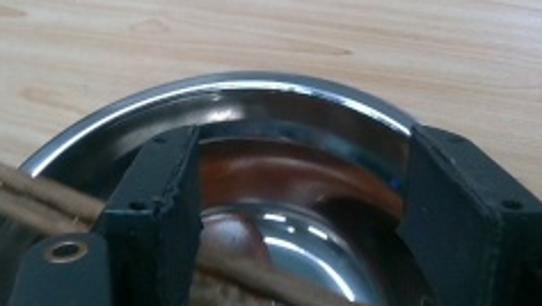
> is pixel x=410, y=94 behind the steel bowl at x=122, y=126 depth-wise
yes
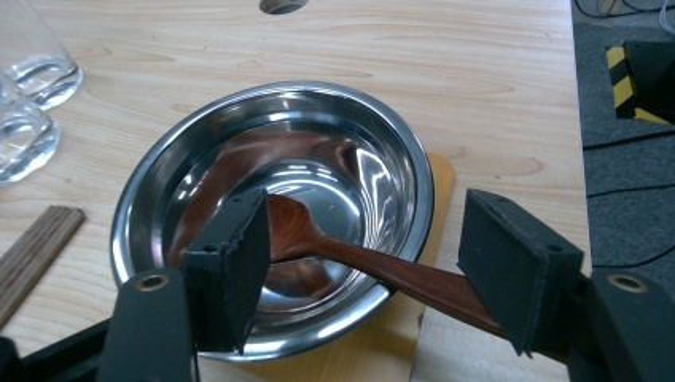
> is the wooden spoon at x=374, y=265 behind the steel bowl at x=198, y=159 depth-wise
no
